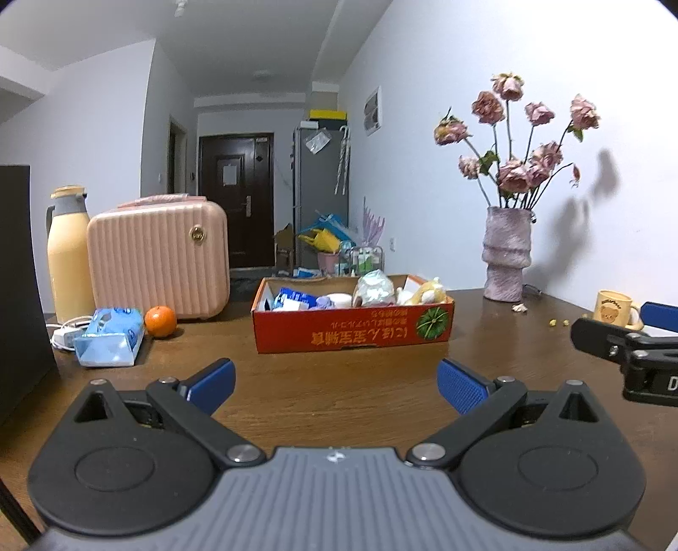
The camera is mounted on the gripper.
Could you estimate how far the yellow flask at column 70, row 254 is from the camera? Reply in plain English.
It's 50.3 cm away.
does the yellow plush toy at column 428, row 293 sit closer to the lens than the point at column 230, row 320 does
Yes.
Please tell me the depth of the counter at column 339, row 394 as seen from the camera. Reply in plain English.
Approximately 37.4 cm.
